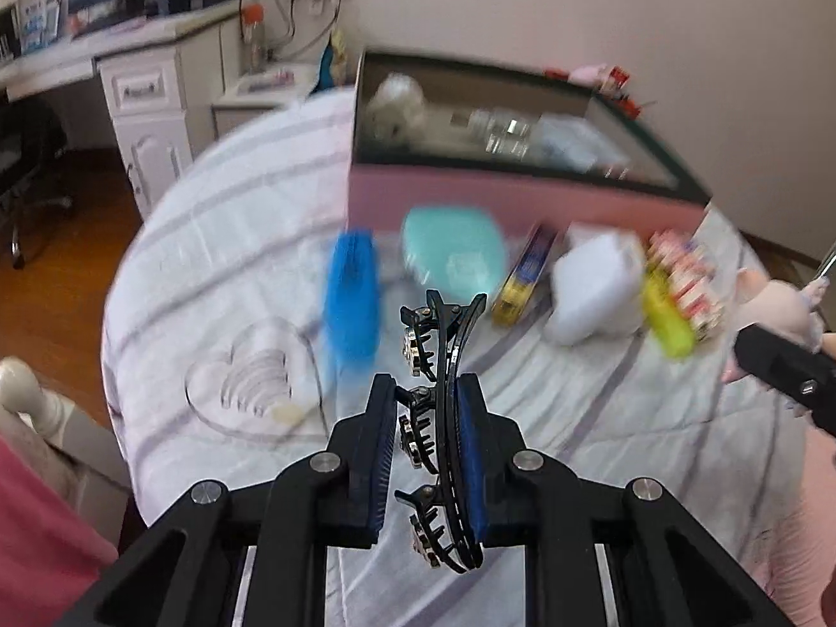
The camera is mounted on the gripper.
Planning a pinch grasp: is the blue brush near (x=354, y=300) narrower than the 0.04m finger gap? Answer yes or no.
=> yes
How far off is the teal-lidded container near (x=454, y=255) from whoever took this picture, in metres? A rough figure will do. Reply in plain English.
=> I'd estimate 0.19m.
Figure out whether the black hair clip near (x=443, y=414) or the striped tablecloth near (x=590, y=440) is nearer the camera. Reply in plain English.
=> Looks like the black hair clip.
